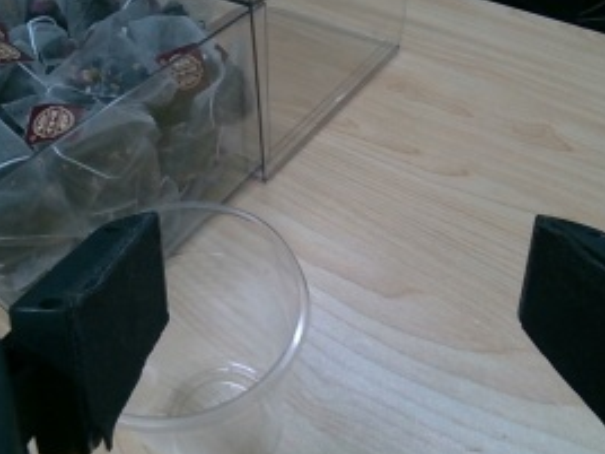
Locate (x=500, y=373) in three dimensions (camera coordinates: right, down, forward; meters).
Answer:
(0.087, 0.065, 0.216)

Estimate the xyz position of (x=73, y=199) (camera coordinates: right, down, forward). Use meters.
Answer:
(-0.087, -0.010, 0.185)

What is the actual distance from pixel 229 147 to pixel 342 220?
0.074 meters

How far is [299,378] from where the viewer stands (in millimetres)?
214

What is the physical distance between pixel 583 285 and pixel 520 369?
15.4cm

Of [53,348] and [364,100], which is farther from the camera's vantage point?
[364,100]

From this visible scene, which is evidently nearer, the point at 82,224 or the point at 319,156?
the point at 82,224

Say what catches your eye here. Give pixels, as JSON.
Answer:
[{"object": "clear box", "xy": [299, 57]}]

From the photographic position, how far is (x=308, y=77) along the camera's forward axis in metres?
0.283

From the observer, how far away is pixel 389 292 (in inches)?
9.60

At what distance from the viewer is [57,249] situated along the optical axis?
7.36 inches

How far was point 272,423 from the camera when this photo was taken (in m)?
0.193

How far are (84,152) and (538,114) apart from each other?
299 mm

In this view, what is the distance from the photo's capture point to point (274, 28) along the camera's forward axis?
233 mm

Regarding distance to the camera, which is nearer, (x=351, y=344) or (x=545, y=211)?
(x=351, y=344)

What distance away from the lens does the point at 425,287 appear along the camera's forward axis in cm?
24.5

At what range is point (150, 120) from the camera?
20.0 cm

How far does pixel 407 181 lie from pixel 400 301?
8.6 centimetres
